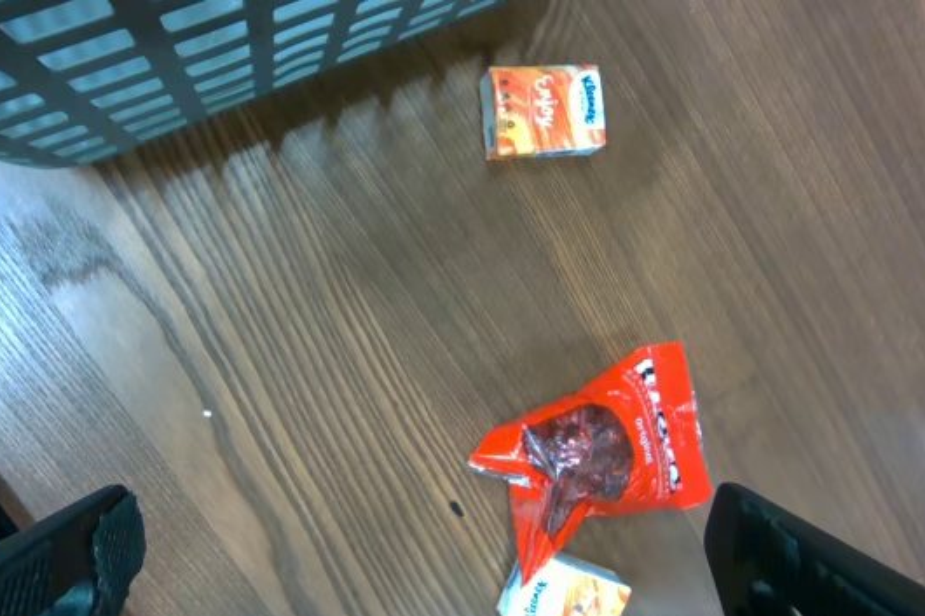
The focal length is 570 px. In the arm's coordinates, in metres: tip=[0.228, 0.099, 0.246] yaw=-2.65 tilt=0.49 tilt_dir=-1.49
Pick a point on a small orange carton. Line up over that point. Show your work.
Small orange carton: pixel (541, 102)
Spot straight below the gripper: (332, 367)
Error right in the image ≈ 0.125 m
Error up in the image ≈ 0.165 m
Image right, in the arm's axes = (cos(yaw), sin(yaw)) = (cos(-2.65), sin(-2.65)) = (-0.882, -0.472)
Image up, in the arm's axes = (-sin(yaw), cos(yaw)) = (0.472, -0.882)
Move = error right × image right + error up × image up = 0.125 × (-0.882, -0.472) + 0.165 × (0.472, -0.882) = (-0.032, -0.205) m
Target = tip + move = (0.228, 0.099) + (-0.032, -0.205) = (0.196, -0.106) m
Length of the move = √((-0.032)² + (-0.205)²) = 0.207 m
Lined up to begin with (within 0.02 m)? 0.207 ≥ 0.02, so no
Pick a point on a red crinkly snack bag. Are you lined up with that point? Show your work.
Red crinkly snack bag: pixel (601, 454)
Spot straight below the gripper: (332, 367)
Error right in the image ≈ 0.159 m
Error up in the image ≈ -0.051 m
Image right, in the arm's axes = (cos(yaw), sin(yaw)) = (cos(-2.65), sin(-2.65)) = (-0.882, -0.472)
Image up, in the arm's axes = (-sin(yaw), cos(yaw)) = (0.472, -0.882)
Move = error right × image right + error up × image up = 0.159 × (-0.882, -0.472) + (-0.051) × (0.472, -0.882) = (-0.164, -0.030) m
Target = tip + move = (0.228, 0.099) + (-0.164, -0.030) = (0.064, 0.069) m
Length of the move = √((-0.164)² + (-0.030)²) = 0.167 m
Lined up (within 0.02 m)? 0.167 ≥ 0.02, so no
